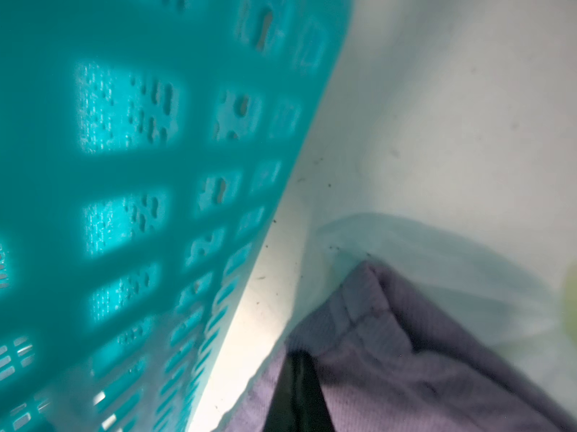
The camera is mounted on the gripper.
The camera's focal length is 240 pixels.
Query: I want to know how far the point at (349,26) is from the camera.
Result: Close to 62 millimeters.
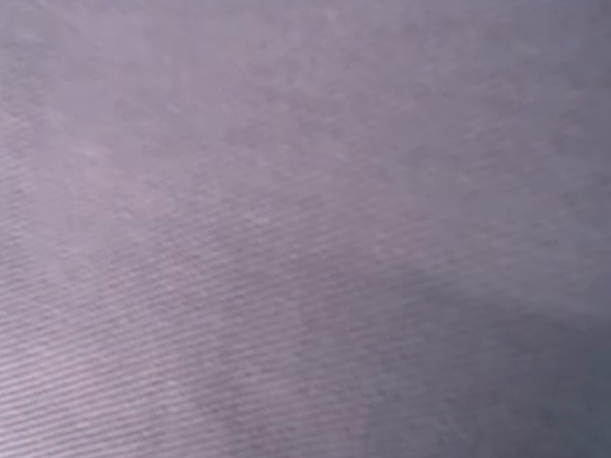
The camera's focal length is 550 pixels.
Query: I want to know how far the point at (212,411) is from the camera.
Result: Close to 87 millimeters.
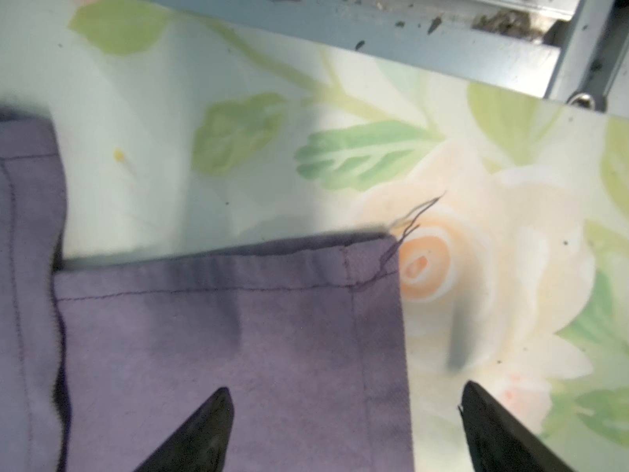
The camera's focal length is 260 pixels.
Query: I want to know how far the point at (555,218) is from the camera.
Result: Close to 82 millimeters.
